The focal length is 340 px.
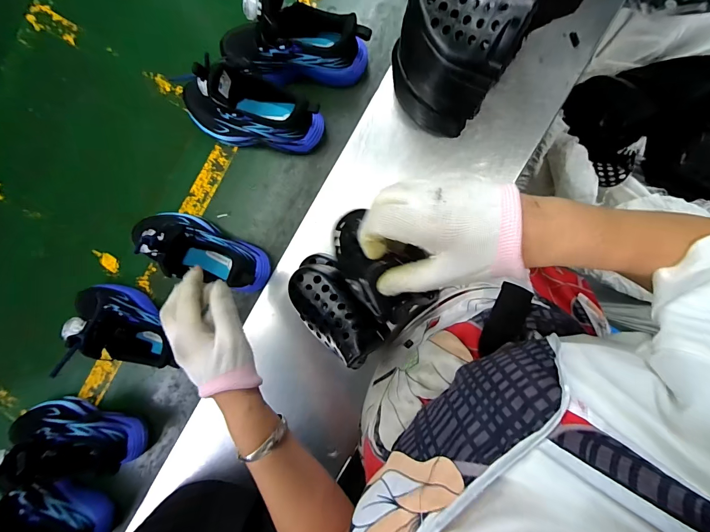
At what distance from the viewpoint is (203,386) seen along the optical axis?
32.3cm

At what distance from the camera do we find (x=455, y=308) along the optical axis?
0.411m

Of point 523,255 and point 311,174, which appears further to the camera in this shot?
point 311,174

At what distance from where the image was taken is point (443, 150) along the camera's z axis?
48.6 cm

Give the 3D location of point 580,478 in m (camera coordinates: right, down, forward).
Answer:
(0.114, 0.107, 0.169)

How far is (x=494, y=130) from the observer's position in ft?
1.546

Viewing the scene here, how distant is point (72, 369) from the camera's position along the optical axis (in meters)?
0.620

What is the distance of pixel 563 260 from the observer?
0.752ft

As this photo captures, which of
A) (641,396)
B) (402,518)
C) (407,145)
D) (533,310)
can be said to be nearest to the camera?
(641,396)

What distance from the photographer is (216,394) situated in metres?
0.322

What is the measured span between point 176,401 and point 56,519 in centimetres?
22.2

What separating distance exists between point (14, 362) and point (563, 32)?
1.055m

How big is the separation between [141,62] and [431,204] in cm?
59.0

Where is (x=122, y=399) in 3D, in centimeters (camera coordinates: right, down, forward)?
(-39.7, 22.8, 57.4)

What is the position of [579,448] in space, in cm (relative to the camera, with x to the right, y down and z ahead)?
(11.6, 9.4, 17.3)

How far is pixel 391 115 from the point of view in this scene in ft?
1.606

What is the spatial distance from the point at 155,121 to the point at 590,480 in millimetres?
691

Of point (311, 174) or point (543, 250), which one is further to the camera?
point (311, 174)

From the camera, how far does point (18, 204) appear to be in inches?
23.67

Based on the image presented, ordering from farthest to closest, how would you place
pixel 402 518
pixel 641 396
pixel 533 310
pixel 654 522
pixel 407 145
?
pixel 407 145 > pixel 533 310 > pixel 402 518 > pixel 641 396 > pixel 654 522

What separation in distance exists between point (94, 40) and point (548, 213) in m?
0.761

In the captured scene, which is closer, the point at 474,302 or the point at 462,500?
the point at 462,500
